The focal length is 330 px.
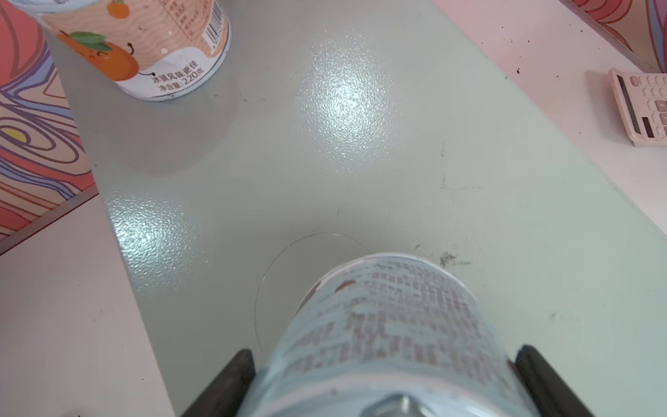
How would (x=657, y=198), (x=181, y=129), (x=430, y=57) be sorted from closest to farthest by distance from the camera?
(x=430, y=57) < (x=181, y=129) < (x=657, y=198)

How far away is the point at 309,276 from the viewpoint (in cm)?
15.5

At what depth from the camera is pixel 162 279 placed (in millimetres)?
170

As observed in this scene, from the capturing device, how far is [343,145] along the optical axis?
0.169 metres

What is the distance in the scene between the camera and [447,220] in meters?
0.147

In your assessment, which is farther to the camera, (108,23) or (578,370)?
(108,23)

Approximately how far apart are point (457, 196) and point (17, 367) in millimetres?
711

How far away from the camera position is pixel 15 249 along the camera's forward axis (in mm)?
642

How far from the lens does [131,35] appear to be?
0.525ft

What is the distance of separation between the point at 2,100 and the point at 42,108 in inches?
1.53

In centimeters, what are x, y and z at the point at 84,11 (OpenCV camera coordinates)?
(-10.1, -7.6, 14.5)

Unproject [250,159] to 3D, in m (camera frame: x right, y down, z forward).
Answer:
(-0.042, -0.024, 0.178)

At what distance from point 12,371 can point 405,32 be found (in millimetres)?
721

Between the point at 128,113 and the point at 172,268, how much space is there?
0.093m

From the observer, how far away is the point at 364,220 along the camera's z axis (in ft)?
0.512

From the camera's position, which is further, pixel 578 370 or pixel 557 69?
pixel 557 69

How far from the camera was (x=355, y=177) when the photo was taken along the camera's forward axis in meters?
0.163

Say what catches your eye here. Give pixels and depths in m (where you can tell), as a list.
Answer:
- pale-labelled can [392, 327]
- counter [363, 124]: 0.170 m
